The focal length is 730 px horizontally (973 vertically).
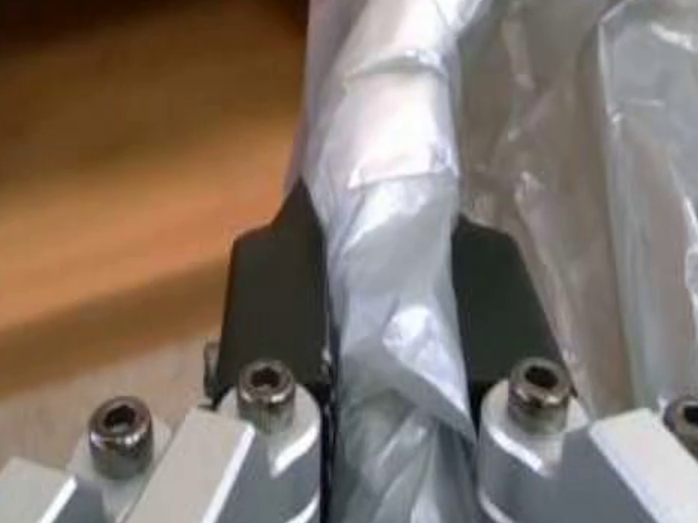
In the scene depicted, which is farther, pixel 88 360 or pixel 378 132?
pixel 88 360

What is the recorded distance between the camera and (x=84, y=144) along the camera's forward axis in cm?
46.0

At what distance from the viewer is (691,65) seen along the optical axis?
6.19 inches

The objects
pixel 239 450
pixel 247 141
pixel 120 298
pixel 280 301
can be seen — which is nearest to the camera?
pixel 239 450

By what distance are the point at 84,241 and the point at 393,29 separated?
1.118 ft

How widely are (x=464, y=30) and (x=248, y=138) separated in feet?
1.154

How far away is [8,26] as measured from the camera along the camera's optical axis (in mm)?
517

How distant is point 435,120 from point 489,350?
3.0 centimetres

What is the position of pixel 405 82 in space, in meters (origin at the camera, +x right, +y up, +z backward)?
(0.009, 0.022, -0.119)

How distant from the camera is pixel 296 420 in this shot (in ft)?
0.311

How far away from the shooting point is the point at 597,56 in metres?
0.155

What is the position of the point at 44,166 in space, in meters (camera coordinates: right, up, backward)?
(-0.194, 0.045, -0.449)

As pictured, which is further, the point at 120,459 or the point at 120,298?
the point at 120,298

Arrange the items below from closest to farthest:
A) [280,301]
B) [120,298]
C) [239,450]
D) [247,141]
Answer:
[239,450] → [280,301] → [120,298] → [247,141]

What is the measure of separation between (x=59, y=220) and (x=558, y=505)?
0.393 metres

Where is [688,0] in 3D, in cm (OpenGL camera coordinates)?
(7.1, 4.2, -15.7)

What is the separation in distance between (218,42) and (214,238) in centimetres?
14.1

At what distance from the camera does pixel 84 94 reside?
1.588 feet

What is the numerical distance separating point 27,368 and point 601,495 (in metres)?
0.402

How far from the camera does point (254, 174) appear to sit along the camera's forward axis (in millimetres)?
456

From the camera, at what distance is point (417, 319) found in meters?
0.103

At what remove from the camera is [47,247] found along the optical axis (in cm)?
41.7

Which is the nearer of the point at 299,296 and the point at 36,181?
the point at 299,296
